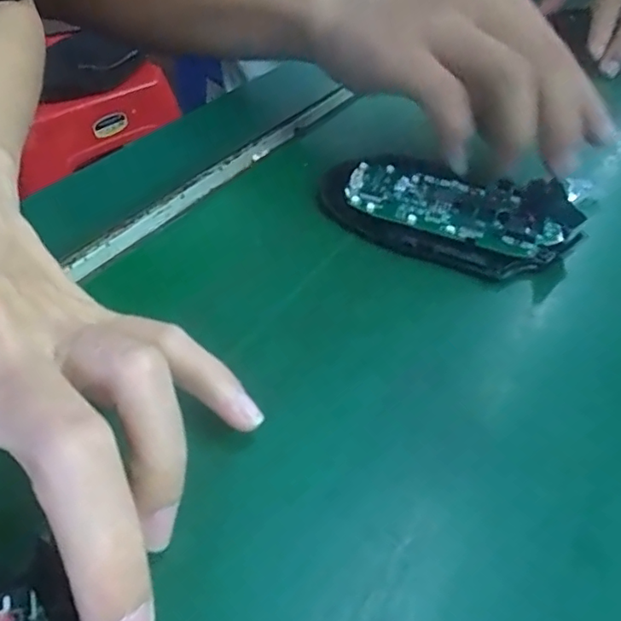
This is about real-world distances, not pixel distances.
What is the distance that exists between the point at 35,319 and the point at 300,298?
0.22 metres

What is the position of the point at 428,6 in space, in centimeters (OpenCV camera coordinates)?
(5.1, -13.2, 23.9)

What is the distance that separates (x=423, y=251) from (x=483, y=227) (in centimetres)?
3.0

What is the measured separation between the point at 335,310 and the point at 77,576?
237 millimetres

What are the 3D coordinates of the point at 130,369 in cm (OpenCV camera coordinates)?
(-4.3, 1.4, 13.1)

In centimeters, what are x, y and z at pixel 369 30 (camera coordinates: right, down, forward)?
(2.8, -13.2, 26.0)

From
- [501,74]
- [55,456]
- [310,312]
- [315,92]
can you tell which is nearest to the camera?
[55,456]

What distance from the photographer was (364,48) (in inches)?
10.44

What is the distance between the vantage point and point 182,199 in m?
0.26

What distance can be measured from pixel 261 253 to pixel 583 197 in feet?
0.64

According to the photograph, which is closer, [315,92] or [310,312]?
[315,92]

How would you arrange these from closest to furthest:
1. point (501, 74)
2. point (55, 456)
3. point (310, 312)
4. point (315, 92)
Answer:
point (55, 456)
point (501, 74)
point (315, 92)
point (310, 312)

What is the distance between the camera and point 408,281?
261mm

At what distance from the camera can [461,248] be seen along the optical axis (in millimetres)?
239

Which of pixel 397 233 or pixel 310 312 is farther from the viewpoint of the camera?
pixel 310 312

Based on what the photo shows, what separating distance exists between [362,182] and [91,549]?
0.651 feet

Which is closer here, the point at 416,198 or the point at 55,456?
the point at 55,456

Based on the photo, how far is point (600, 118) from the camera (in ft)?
0.76

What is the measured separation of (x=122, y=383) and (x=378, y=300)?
7.34 inches

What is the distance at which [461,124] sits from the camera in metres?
0.23

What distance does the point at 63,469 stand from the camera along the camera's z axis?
0.11 m

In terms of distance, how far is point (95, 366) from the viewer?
135 mm

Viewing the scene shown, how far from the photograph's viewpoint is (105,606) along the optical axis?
0.11 m
